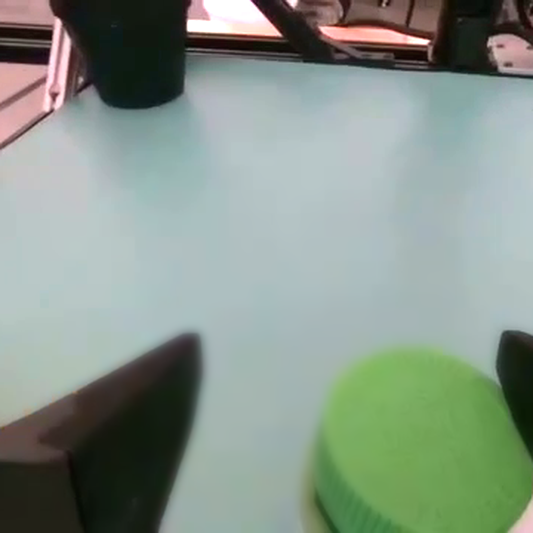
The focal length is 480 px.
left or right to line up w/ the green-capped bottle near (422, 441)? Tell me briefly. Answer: Going by the photo, right.
